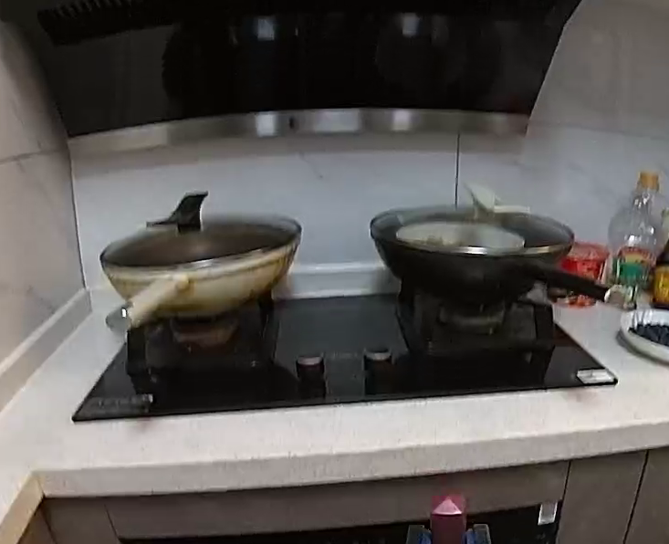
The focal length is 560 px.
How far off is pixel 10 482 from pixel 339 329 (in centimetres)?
56.3

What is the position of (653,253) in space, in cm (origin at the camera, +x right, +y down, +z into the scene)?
(64.0, -6.2, 101.7)

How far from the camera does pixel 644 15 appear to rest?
1024 mm

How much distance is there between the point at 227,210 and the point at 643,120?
0.90 metres

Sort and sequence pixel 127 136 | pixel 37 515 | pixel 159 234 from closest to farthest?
pixel 37 515, pixel 159 234, pixel 127 136

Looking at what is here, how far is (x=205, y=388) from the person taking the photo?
0.75 m

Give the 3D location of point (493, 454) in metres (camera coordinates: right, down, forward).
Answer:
(0.180, 0.207, 0.599)

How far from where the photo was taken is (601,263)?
100.2 cm

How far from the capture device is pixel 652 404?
640mm

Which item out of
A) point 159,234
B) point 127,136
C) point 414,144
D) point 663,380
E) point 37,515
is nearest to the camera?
point 37,515

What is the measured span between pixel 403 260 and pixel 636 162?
2.196 feet

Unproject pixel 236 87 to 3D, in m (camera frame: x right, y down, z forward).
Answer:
(-0.182, -0.332, 0.961)

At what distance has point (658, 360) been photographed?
2.540 feet

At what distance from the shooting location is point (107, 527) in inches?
24.36

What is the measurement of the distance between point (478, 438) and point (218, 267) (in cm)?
40.2

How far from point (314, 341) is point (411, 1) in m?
0.57

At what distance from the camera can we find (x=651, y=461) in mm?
630

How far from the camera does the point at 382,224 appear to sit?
0.89m

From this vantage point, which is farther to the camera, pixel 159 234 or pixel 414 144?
pixel 414 144

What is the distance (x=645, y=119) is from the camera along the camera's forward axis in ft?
3.56

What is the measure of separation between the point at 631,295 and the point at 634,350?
0.23 metres

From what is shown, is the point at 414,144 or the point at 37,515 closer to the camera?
the point at 37,515

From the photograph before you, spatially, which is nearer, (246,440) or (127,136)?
(246,440)
